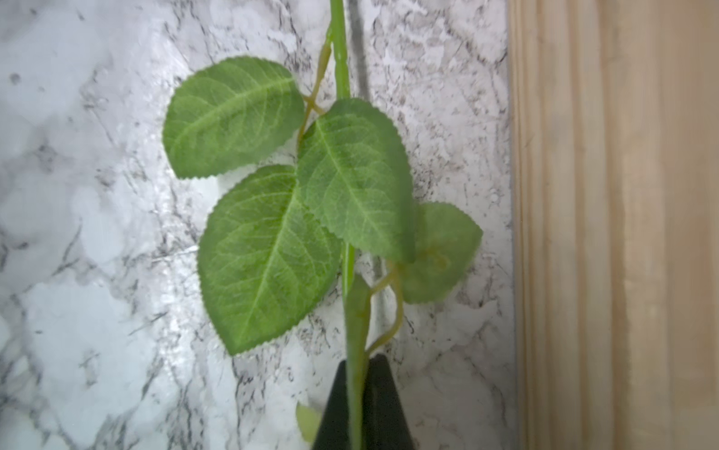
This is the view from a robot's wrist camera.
Operator: distance from camera to the point at (133, 182), in cm? Leave out the unit.
Robot: 11.7
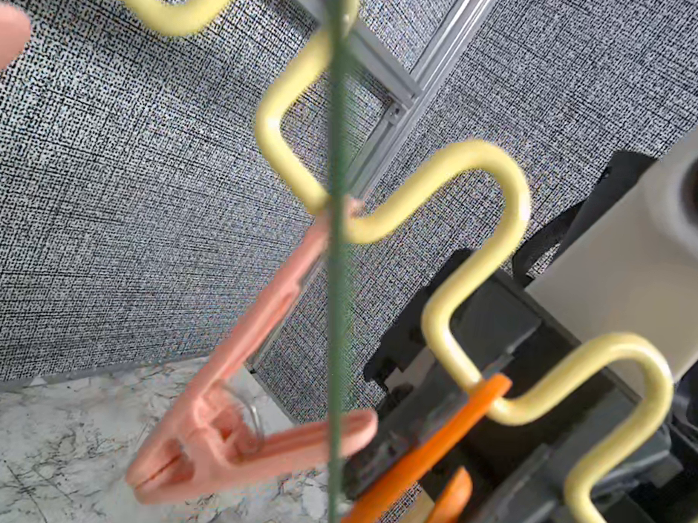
Operator: distance from camera to the point at (103, 303), in cm? Leave out the unit.
Robot: 55.1
